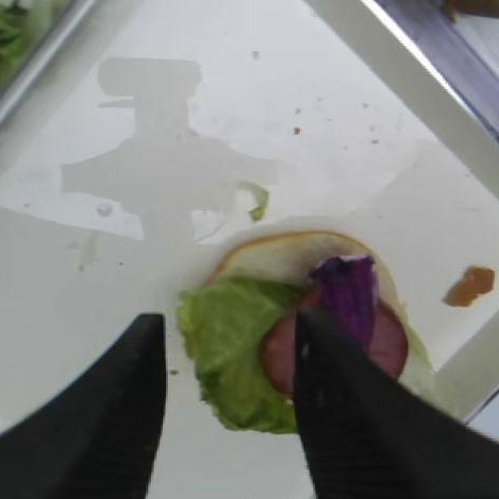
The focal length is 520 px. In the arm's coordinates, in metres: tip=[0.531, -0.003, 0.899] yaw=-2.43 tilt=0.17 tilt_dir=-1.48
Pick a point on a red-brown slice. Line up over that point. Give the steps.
Red-brown slice: pixel (388, 346)
Where the gripper would land: (203, 237)
Error right in the image ≈ 0.075 m
Error up in the image ≈ -0.043 m
Image right, in the arm's axes = (cos(yaw), sin(yaw)) = (cos(-2.43), sin(-2.43)) = (-0.757, -0.653)
Image up, in the arm's axes = (-sin(yaw), cos(yaw)) = (0.653, -0.757)
Move = error right × image right + error up × image up = 0.075 × (-0.757, -0.653) + (-0.043) × (0.653, -0.757) = (-0.085, -0.016) m
Target = tip + move = (0.531, -0.003) + (-0.085, -0.016) = (0.446, -0.019) m
Length of the move = √((-0.085)² + (-0.016)²) = 0.086 m
Lined up already (within 0.02 m)? 0.086 ≥ 0.02, so no
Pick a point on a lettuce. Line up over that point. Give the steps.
Lettuce: pixel (225, 316)
Where the gripper would land: (203, 237)
Error right in the image ≈ 0.007 m
Error up in the image ≈ -0.023 m
Image right, in the arm's axes = (cos(yaw), sin(yaw)) = (cos(-2.43), sin(-2.43)) = (-0.757, -0.653)
Image up, in the arm's axes = (-sin(yaw), cos(yaw)) = (0.653, -0.757)
Move = error right × image right + error up × image up = 0.007 × (-0.757, -0.653) + (-0.023) × (0.653, -0.757) = (-0.020, 0.013) m
Target = tip + move = (0.531, -0.003) + (-0.020, 0.013) = (0.511, 0.010) m
Length of the move = √((-0.020)² + 0.013²) = 0.024 m
Lined up already (within 0.02 m)? 0.024 ≥ 0.02, so no
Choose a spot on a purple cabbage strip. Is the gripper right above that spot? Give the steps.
Purple cabbage strip: pixel (348, 279)
Where the gripper would land: (203, 237)
Error right in the image ≈ 0.052 m
Error up in the image ≈ -0.008 m
Image right, in the arm's axes = (cos(yaw), sin(yaw)) = (cos(-2.43), sin(-2.43)) = (-0.757, -0.653)
Image up, in the arm's axes = (-sin(yaw), cos(yaw)) = (0.653, -0.757)
Move = error right × image right + error up × image up = 0.052 × (-0.757, -0.653) + (-0.008) × (0.653, -0.757) = (-0.045, -0.028) m
Target = tip + move = (0.531, -0.003) + (-0.045, -0.028) = (0.486, -0.031) m
Length of the move = √((-0.045)² + (-0.028)²) = 0.053 m
Lined up (within 0.02 m)? 0.053 ≥ 0.02, so no
